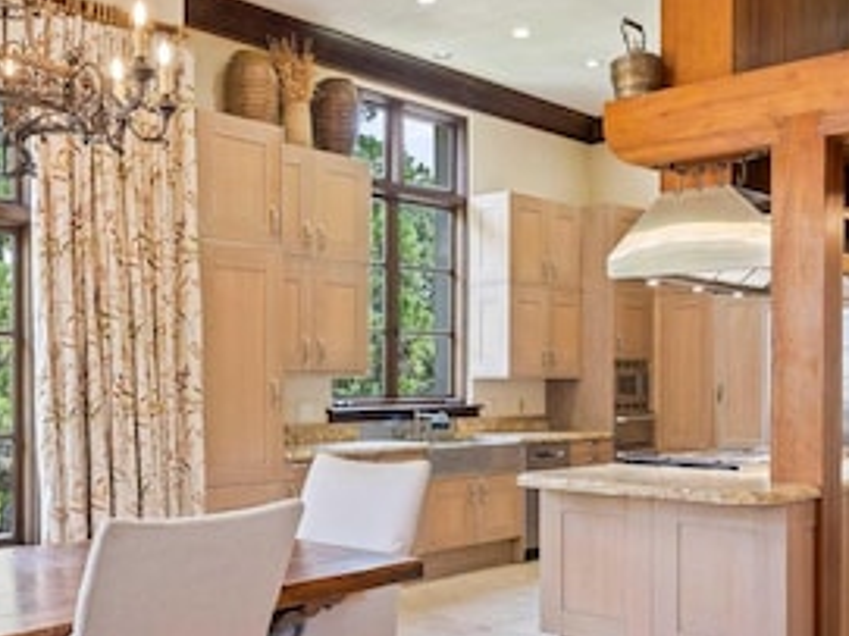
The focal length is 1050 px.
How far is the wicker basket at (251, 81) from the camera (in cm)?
549.2
